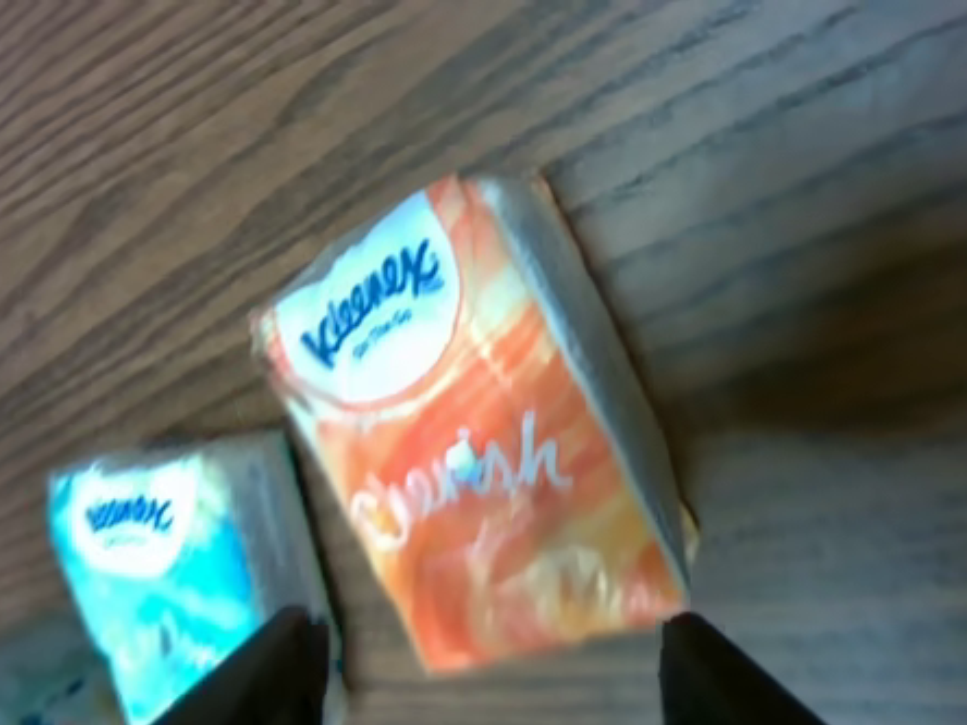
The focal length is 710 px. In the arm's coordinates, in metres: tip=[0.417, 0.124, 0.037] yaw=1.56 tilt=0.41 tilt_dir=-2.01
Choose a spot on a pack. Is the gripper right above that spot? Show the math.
Pack: pixel (482, 434)
Spot straight below the gripper: (552, 579)
Error right in the picture ≈ -0.011 m
Error up in the picture ≈ 0.024 m
Picture right, in the arm's axes = (cos(yaw), sin(yaw)) = (cos(1.56), sin(1.56)) = (0.011, 1.000)
Picture up, in the arm's axes = (-sin(yaw), cos(yaw)) = (-1.000, 0.011)
Move = error right × picture right + error up × picture up = -0.011 × (0.011, 1.000) + 0.024 × (-1.000, 0.011) = (-0.024, -0.011) m
Goal = tip + move = (0.417, 0.124) + (-0.024, -0.011) = (0.393, 0.113) m
Length of the move = √((-0.024)² + (-0.011)²) = 0.026 m
Lined up (within 0.02 m)? 0.026 ≥ 0.02, so no
